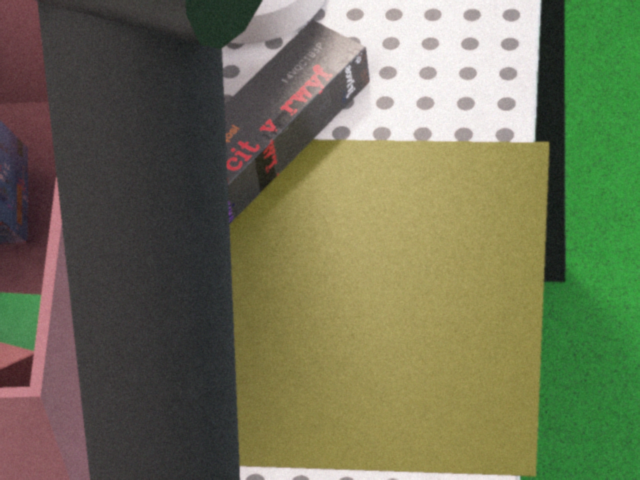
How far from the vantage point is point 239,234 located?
4.579 feet

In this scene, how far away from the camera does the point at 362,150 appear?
1430 millimetres

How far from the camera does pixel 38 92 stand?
1474 mm

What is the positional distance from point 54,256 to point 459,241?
34.6cm

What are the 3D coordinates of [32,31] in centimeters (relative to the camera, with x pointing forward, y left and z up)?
(142.5, 19.4, 14.1)

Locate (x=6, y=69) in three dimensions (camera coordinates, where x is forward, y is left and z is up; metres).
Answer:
(1.456, 0.216, 0.118)

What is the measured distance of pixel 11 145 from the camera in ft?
4.381

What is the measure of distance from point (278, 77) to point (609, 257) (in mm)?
890

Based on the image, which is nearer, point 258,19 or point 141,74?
point 141,74

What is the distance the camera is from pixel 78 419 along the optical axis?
3.788 ft

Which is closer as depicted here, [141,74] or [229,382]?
[141,74]

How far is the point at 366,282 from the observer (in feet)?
4.467

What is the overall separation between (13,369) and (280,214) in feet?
0.871

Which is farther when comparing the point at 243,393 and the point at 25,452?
the point at 243,393

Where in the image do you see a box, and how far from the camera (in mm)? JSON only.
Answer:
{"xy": [288, 107], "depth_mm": 1411}

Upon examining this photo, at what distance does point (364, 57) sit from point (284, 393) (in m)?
0.261

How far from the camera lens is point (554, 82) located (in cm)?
198.1

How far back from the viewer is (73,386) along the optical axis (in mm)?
1145
